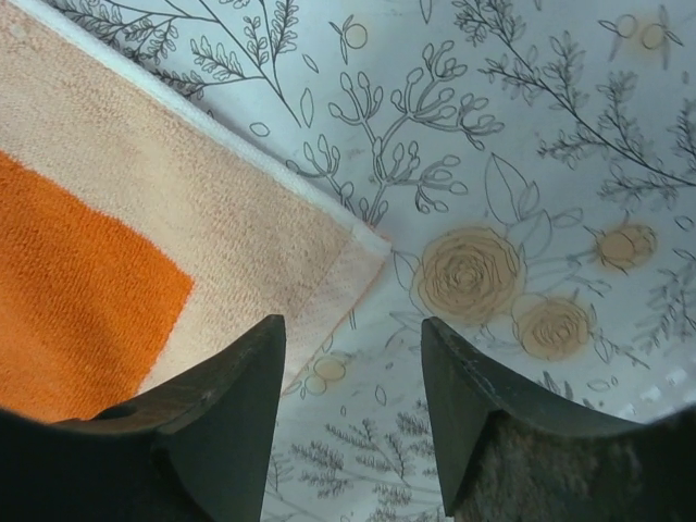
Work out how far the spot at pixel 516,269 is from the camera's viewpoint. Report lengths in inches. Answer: about 6.7 inches
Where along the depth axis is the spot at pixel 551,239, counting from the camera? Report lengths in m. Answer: about 0.165 meters
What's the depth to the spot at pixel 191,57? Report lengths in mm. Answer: about 147 millimeters
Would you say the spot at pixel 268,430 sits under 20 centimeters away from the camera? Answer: yes
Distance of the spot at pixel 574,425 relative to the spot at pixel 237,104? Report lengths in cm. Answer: about 13.3 centimeters
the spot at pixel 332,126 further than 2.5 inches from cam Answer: yes
